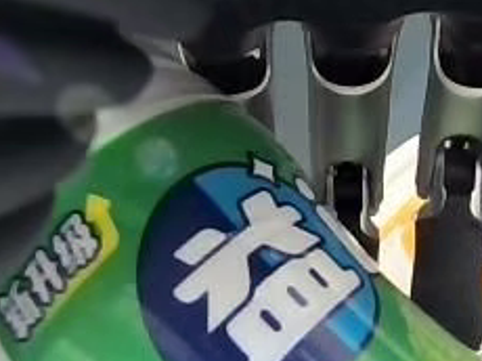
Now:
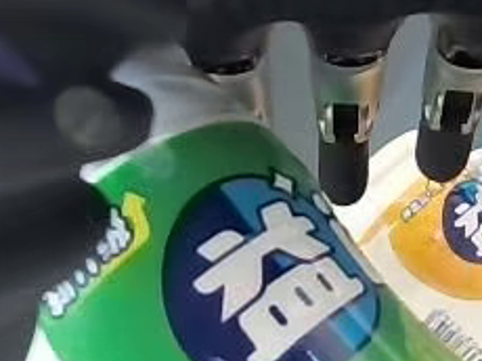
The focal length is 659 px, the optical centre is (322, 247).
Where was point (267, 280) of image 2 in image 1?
moved
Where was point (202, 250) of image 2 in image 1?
moved
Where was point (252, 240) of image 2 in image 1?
moved
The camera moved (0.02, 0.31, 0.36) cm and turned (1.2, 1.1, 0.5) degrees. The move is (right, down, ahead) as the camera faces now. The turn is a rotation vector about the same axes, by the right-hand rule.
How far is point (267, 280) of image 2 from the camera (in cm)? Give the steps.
In image 1: it moved, so can't triangulate
Depth ≈ 7.8 cm
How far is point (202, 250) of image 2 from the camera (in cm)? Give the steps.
In image 1: it moved, so can't triangulate
Depth ≈ 7.9 cm
